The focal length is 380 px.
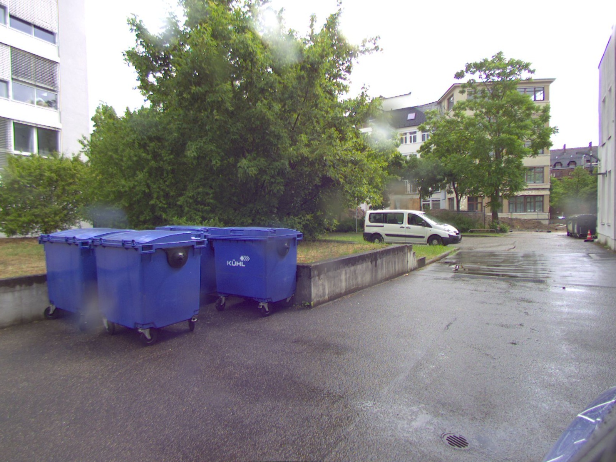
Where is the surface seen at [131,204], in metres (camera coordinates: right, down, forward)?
(-5.19, -0.75, 10.90)

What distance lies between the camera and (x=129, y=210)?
10569 mm

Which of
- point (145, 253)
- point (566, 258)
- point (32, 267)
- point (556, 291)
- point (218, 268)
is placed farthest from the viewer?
point (566, 258)

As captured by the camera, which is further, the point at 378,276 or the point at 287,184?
the point at 287,184

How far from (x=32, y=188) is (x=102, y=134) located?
4.62 m

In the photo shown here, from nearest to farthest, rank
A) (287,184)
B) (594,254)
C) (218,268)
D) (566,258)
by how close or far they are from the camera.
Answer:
(218,268), (287,184), (566,258), (594,254)

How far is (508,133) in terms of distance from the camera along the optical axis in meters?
30.5

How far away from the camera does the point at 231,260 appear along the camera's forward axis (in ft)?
19.8

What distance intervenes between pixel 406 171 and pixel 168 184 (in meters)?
27.5

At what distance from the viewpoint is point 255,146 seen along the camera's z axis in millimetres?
10011

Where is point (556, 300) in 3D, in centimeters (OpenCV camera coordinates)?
(441, 120, 714)

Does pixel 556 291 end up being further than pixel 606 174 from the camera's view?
No

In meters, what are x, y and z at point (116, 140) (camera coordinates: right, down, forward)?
(-5.40, -2.46, 10.42)

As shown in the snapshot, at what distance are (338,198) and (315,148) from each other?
7.53 feet

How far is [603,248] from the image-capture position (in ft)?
54.6

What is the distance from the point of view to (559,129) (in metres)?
32.2

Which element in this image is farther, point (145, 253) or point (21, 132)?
point (21, 132)

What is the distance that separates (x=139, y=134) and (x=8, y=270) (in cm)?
472

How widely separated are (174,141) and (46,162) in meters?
6.08

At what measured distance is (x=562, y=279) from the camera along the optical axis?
9.51 meters

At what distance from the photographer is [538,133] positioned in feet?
110

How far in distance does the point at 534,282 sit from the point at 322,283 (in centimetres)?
563

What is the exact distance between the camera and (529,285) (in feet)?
29.1
